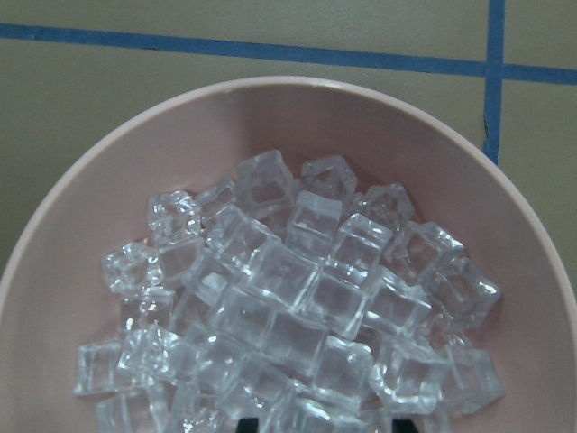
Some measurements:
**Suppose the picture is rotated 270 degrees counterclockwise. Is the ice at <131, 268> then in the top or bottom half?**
top

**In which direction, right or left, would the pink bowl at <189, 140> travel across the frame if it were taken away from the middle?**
left

